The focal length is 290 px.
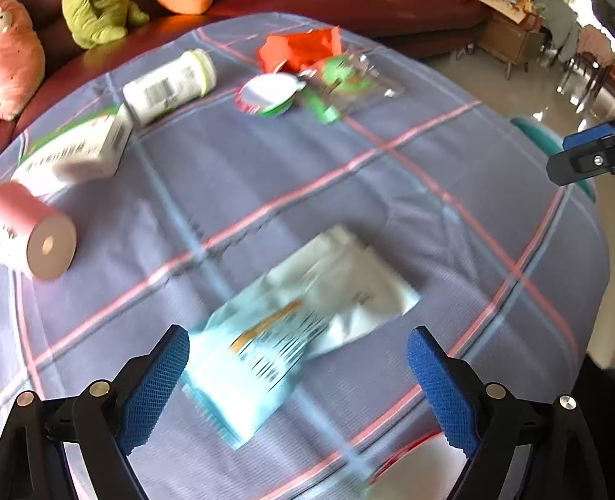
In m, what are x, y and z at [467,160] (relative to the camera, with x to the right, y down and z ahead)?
(0.147, -0.082, 0.233)

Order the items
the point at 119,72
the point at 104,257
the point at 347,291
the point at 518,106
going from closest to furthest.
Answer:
the point at 347,291, the point at 104,257, the point at 119,72, the point at 518,106

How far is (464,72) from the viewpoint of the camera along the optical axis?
1.341 m

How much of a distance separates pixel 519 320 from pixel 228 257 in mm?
204

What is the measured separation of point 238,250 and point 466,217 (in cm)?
16.8

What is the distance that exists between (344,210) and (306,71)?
15.4 centimetres

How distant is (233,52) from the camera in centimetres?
33.5

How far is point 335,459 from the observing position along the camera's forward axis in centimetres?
12.4

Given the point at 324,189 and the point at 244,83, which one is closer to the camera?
the point at 324,189

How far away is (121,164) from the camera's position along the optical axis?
0.224m

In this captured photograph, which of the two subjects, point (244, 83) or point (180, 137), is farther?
point (244, 83)

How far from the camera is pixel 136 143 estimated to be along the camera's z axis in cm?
23.7

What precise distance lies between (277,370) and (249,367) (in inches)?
0.52

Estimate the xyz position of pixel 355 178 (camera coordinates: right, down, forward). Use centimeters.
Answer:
(3.7, -5.4, 21.6)

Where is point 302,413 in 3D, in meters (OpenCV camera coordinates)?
(-0.002, 0.085, 0.137)

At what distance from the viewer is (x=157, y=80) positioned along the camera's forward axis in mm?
222

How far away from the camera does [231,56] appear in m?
0.327

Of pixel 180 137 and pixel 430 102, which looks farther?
pixel 430 102

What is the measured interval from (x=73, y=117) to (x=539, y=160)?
59.5 cm

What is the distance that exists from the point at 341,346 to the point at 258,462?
0.079 m

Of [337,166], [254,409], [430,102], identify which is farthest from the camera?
[430,102]

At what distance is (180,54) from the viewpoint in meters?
0.342

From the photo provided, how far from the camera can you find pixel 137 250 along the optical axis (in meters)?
0.181
